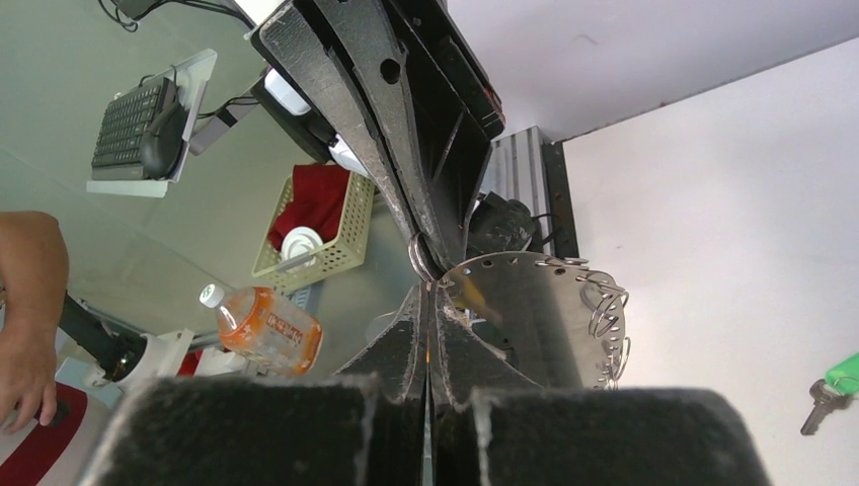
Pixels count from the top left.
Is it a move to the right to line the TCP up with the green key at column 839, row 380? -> Yes
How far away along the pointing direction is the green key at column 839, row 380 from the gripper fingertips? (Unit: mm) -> 58mm
